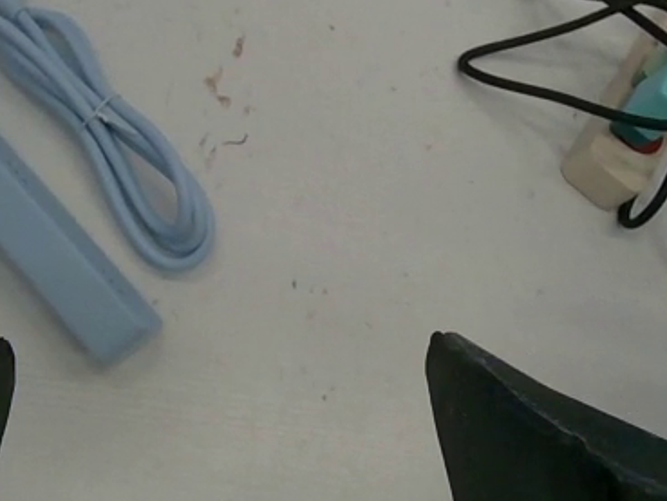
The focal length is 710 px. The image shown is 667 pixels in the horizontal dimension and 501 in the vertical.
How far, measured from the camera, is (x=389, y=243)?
41.9cm

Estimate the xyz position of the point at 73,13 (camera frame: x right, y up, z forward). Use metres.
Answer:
(-0.153, 0.140, 0.397)

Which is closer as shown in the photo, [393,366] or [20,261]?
[20,261]

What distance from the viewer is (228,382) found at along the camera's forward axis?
356 millimetres

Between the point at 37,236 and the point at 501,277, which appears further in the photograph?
the point at 501,277

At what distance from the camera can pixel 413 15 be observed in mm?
490

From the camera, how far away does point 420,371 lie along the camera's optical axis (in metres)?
0.397

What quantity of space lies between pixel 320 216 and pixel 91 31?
0.567 ft

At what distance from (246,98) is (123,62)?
0.075m

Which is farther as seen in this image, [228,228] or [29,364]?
[228,228]

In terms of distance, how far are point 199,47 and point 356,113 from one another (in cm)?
10.5

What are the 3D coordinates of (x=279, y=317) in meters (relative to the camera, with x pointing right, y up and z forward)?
(-0.030, -0.036, 0.378)

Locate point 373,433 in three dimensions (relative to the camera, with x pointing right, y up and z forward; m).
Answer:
(0.020, -0.095, 0.375)

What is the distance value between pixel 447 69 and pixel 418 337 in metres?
0.191

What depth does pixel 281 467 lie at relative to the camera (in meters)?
0.351

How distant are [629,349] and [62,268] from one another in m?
0.341

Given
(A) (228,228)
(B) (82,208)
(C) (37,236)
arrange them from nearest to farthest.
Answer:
1. (C) (37,236)
2. (B) (82,208)
3. (A) (228,228)

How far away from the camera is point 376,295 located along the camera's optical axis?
1.326 feet

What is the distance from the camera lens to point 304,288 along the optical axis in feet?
1.277

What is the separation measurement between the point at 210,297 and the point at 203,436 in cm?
7.1

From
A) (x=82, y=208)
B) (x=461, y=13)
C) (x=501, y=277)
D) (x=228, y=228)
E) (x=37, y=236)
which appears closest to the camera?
(x=37, y=236)

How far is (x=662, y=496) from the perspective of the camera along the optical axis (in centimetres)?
7.4

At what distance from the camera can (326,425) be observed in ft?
1.204
